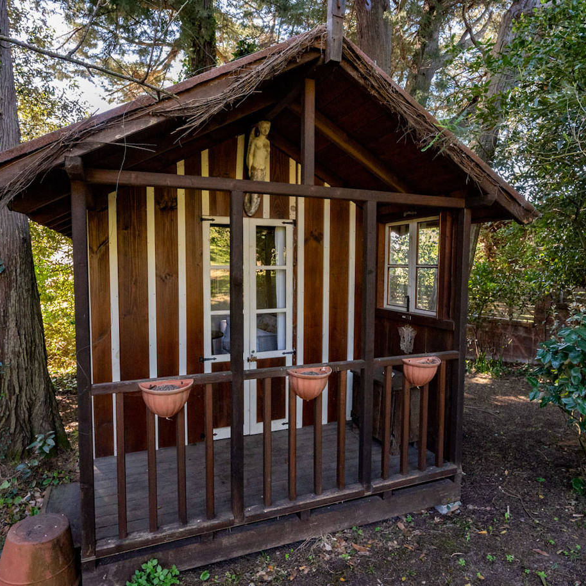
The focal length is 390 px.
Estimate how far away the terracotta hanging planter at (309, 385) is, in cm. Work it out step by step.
Edges: (287, 372), (331, 372)
Physical size ≈ 27.0 cm
Apparent size = 331 - 287 = 44 px
Depth = focal length · physical size / apparent size = 390 · 27.0 / 44 = 239.3 cm
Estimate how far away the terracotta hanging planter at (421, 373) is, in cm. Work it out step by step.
Edges: (403, 363), (441, 363)
Physical size ≈ 26.6 cm
Apparent size = 441 - 403 = 38 px
Depth = focal length · physical size / apparent size = 390 · 26.6 / 38 = 273.0 cm
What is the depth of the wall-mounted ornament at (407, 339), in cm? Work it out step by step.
Edges: (406, 324), (409, 353)
Physical size ≈ 28.6 cm
Apparent size = √((409 - 406)² + (353 - 324)²) = 29 px
Depth = focal length · physical size / apparent size = 390 · 28.6 / 29 = 384.6 cm
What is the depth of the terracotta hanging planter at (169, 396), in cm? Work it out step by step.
Edges: (138, 385), (192, 384)
Physical size ≈ 29.0 cm
Apparent size = √((192 - 138)² + (385 - 384)²) = 54 px
Depth = focal length · physical size / apparent size = 390 · 29.0 / 54 = 209.4 cm
